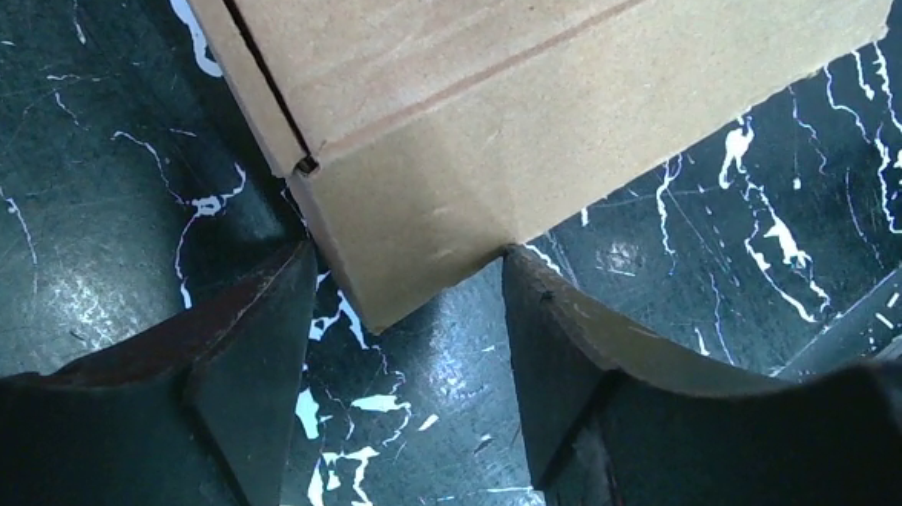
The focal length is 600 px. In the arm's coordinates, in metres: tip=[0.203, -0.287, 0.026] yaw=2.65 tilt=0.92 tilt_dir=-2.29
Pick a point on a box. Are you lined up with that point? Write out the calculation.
Box: pixel (474, 14)
Going straight down, the gripper lands at: (405, 259)
Error right in the image ≈ 0.003 m
Error up in the image ≈ 0.052 m
Image right, in the arm's axes = (cos(yaw), sin(yaw)) = (cos(2.65), sin(2.65)) = (-0.882, 0.472)
Image up, in the arm's axes = (-sin(yaw), cos(yaw)) = (-0.472, -0.882)
Move = error right * image right + error up * image up = 0.003 * (-0.882, 0.472) + 0.052 * (-0.472, -0.882) = (-0.027, -0.044) m
Goal = tip + move = (0.203, -0.287) + (-0.027, -0.044) = (0.176, -0.331) m
Length of the move = sqrt((-0.027)^2 + (-0.044)^2) = 0.052 m
Lined up (within 0.02 m)? 0.052 >= 0.02, so no
